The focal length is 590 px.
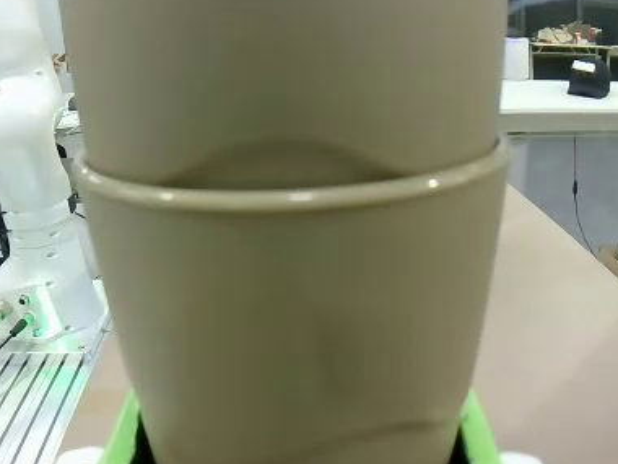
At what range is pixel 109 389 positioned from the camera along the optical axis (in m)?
0.507

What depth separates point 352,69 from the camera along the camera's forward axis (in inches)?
2.58

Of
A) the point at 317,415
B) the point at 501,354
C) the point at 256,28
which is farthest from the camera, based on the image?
the point at 501,354

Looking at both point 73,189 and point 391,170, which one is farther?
point 73,189

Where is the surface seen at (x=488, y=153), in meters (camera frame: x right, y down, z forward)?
(0.026, -0.011, 0.082)

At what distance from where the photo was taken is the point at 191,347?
8.1 cm

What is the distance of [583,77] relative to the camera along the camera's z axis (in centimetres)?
187.7

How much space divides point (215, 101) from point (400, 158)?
2.4 centimetres

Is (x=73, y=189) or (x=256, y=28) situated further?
(x=73, y=189)

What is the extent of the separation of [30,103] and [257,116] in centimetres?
73.3

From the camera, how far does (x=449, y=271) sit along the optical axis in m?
0.082

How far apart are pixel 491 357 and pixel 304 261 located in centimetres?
50.9

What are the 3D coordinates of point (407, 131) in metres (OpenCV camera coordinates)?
(0.012, -0.012, 0.071)

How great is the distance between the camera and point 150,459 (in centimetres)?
11.3

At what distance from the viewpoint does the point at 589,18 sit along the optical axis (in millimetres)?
5723

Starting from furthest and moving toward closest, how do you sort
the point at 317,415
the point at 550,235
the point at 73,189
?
1. the point at 73,189
2. the point at 550,235
3. the point at 317,415

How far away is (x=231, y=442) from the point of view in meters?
0.088

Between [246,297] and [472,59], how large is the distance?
43 millimetres

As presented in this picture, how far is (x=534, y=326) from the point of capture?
57.9 centimetres

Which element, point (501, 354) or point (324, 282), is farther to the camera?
point (501, 354)

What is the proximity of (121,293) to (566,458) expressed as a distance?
1.383 ft

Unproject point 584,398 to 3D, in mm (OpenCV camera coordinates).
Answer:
(244, 145, 462)
